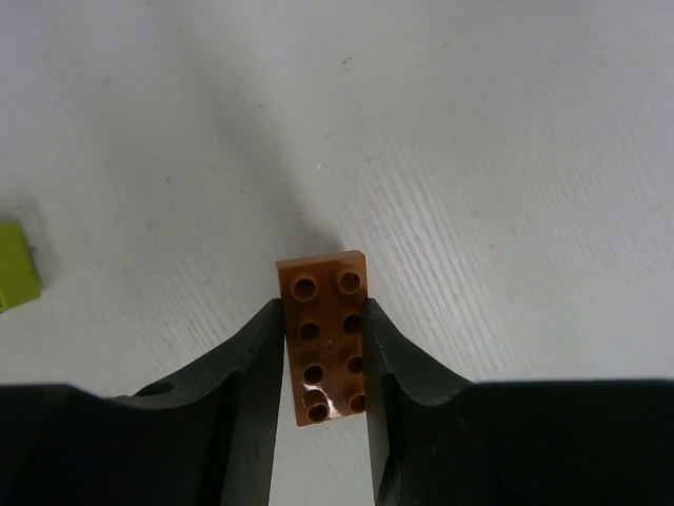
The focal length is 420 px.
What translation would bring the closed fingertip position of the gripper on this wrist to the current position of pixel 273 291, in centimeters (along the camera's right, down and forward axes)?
(-2.3, -0.4, 2.7)

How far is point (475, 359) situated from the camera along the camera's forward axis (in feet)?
0.607

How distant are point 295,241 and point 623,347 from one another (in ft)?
0.512

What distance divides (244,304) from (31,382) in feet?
0.324

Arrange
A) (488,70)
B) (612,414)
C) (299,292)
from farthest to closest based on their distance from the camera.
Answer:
1. (488,70)
2. (299,292)
3. (612,414)

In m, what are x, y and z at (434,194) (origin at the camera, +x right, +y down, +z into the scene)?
(0.040, -0.026, 0.173)

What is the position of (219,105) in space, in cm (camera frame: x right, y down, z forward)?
(-4.7, -5.9, 16.4)

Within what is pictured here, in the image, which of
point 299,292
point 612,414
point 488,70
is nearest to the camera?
point 612,414

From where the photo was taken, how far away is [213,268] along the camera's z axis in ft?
0.568

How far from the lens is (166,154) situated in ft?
0.543

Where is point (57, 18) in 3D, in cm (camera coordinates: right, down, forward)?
(-10.7, -9.0, 15.6)

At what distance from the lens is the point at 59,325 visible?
0.570ft

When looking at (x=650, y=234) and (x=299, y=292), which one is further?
(x=650, y=234)

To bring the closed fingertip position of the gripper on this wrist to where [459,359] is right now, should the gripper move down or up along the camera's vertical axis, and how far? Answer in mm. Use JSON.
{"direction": "down", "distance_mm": 27}

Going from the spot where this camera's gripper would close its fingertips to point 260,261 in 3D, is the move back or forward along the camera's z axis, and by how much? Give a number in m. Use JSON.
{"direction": "forward", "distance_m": 0.025}

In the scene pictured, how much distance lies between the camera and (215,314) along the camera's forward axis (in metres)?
0.176

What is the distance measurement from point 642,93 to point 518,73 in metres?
0.054

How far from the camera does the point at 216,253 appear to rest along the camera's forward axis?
172 millimetres

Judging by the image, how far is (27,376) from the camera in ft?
0.580

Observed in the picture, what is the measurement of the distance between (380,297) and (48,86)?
156 mm

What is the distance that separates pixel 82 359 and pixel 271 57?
0.149m

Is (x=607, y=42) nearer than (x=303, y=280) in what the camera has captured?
No

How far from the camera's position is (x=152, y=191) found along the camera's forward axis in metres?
0.167

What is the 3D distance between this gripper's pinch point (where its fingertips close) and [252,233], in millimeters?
48

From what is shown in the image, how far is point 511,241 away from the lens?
7.00 inches

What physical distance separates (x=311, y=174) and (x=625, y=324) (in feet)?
0.509
